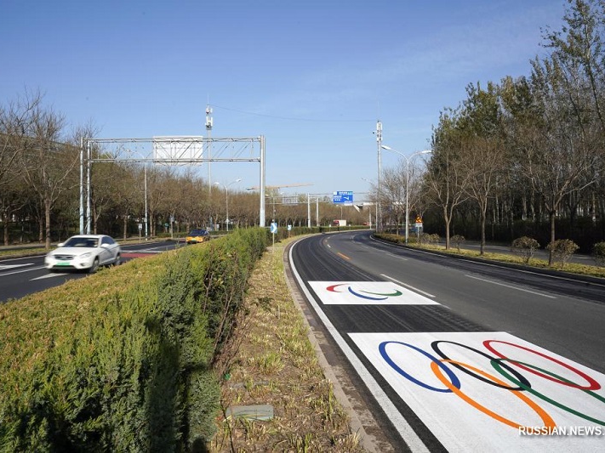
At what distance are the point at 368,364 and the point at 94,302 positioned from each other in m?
3.87

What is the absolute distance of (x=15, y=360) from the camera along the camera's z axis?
3.91 meters

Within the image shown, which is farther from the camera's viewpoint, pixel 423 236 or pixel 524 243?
pixel 423 236

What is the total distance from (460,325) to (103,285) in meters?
7.79

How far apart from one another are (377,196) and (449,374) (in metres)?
49.4

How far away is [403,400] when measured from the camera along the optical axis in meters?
4.78

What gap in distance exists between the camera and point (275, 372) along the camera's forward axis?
5429mm

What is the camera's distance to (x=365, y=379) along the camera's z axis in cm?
548

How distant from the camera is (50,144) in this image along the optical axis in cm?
2964

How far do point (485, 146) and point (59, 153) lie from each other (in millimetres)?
31382

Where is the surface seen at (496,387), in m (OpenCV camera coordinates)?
(2.30, 1.92, 5.14)

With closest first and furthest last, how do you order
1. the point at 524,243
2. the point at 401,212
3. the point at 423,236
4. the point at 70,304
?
the point at 70,304, the point at 524,243, the point at 423,236, the point at 401,212

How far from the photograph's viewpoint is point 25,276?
15.6m

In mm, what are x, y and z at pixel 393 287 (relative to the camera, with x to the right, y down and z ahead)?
(2828, 1904, 13446)

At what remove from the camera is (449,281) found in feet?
49.2

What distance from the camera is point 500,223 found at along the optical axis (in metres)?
49.8

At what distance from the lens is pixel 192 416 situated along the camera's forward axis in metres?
3.40

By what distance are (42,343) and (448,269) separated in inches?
690

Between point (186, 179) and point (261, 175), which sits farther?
point (186, 179)

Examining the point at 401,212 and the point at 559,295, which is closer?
the point at 559,295

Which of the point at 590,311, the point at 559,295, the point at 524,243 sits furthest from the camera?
the point at 524,243

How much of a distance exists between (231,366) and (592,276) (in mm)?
15920

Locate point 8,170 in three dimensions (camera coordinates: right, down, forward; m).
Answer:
(-17.61, -3.37, 25.90)
